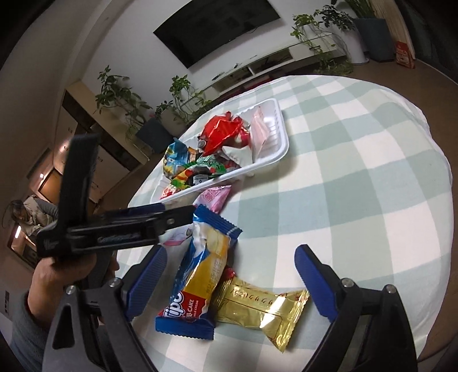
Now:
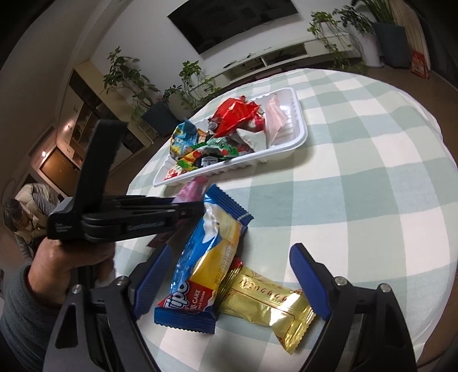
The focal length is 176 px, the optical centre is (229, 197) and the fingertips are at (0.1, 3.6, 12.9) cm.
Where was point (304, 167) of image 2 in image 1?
[288, 177]
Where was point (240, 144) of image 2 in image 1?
[228, 160]
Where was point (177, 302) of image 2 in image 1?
[174, 311]
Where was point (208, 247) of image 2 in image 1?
[198, 261]
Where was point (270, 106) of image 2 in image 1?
[255, 119]
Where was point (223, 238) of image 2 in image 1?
[211, 252]
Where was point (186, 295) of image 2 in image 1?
[181, 305]
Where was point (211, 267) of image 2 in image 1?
[202, 278]
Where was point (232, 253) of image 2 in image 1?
[221, 266]
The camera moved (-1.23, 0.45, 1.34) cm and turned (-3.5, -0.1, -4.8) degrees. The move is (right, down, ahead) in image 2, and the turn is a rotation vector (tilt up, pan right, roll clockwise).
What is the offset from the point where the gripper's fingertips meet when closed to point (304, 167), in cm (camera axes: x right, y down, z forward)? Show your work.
In image 1: (288, 177)
Lens distortion: too large to triangulate
Depth by eye ~ 18.8 cm
Right of the camera ~ 8.6 cm
Down from the camera ~ -3.5 cm
Offset = (right, down, depth) - fingertips = (8.6, -3.5, 18.8) - (0.1, 3.6, 12.9) = (8.5, -7.1, 5.9) cm
Between the fingers? no
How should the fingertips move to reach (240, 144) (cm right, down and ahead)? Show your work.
In image 1: (228, 160)
Lens distortion: small
Without the rotation = (228, 160) rotated by (3.5, 0.1, 4.8) degrees = (232, 149)
Parallax in x = 232 - 240 = -8 px, too small to triangulate
Depth by eye ~ 23.0 cm
Right of the camera ~ 1.5 cm
Down from the camera ~ -7.2 cm
Offset = (right, down, depth) - fingertips = (1.5, -7.2, 23.0) - (0.1, 3.6, 12.9) = (1.4, -10.8, 10.1) cm
Between the fingers? no
